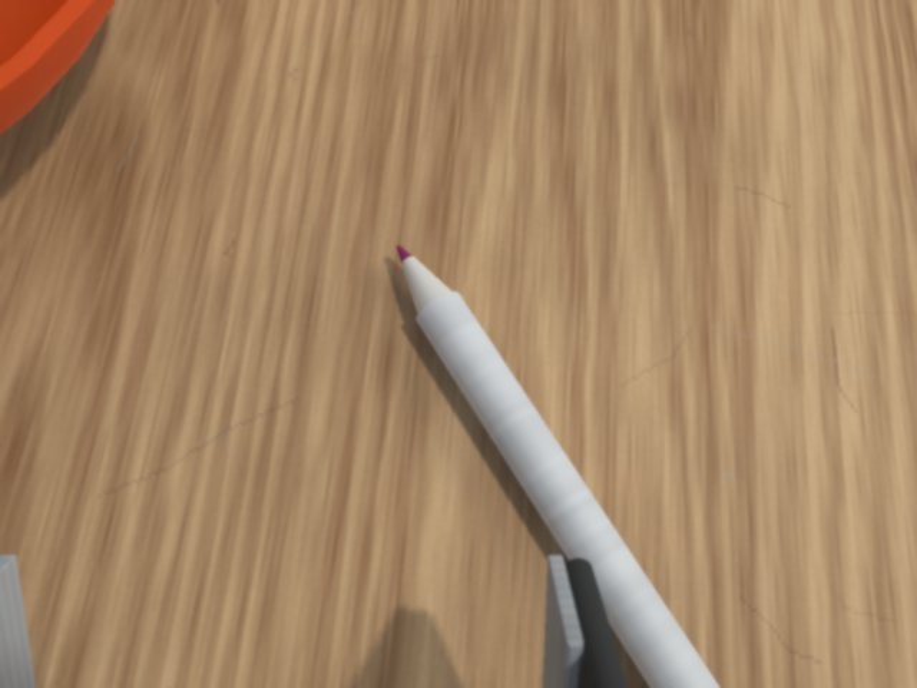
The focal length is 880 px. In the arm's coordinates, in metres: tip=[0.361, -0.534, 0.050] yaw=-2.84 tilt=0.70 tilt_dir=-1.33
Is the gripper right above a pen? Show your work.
Pen: at (555, 485)
Going straight down, the gripper lands at: (307, 641)
Offset right in the image ≈ 0.036 m
Offset up in the image ≈ 0.022 m
Image right, in the arm's axes = (cos(yaw), sin(yaw)) = (cos(-2.84), sin(-2.84)) = (-0.955, -0.297)
Image up, in the arm's axes = (-sin(yaw), cos(yaw)) = (0.297, -0.955)
Move = offset right * image right + offset up * image up = 0.036 * (-0.955, -0.297) + 0.022 * (0.297, -0.955) = (-0.028, -0.032) m
Target = tip + move = (0.361, -0.534) + (-0.028, -0.032) = (0.333, -0.566) m
Distance to move = sqrt((-0.028)^2 + (-0.032)^2) = 0.043 m
Lined up (within 0.02 m)? 0.043 >= 0.02, so no
